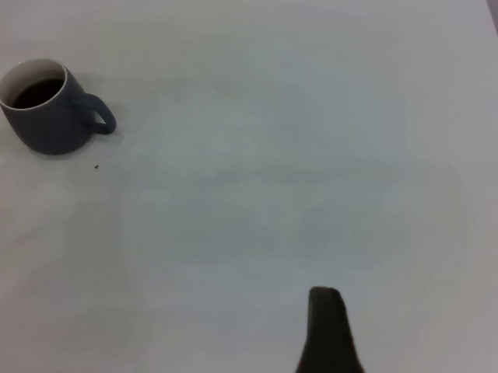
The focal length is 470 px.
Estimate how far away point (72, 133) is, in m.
0.575
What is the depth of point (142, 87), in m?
0.643
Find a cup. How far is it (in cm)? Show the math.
Pixel: (48, 116)
Edges: (17, 134), (81, 86)
Apparent size = √((81 - 17)² + (134 - 86)²) = 80 px
Physical size ≈ 9.3 cm
Distance = focal length × physical size / apparent size = 470 × 9.3 / 80 = 54.6 cm
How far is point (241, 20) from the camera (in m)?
0.700
